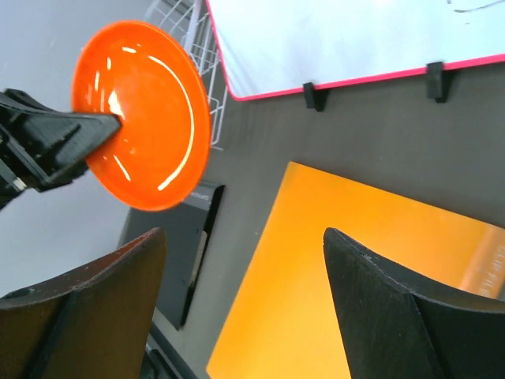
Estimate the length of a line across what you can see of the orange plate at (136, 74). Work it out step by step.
Actual size: about 14.8 cm
Edge pixels: (118, 22), (167, 206)
Size in the image = sqrt((167 - 118)^2 + (206 - 22)^2) = 190 px
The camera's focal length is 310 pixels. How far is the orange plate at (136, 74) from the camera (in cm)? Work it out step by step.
Depth = focal length * actual size / size in the image = 310 * 14.8 / 190 = 24.1 cm
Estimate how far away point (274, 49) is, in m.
0.403
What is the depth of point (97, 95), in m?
0.274
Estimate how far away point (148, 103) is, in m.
0.254
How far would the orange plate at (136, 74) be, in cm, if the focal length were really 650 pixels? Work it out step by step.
Depth = focal length * actual size / size in the image = 650 * 14.8 / 190 = 50.6 cm
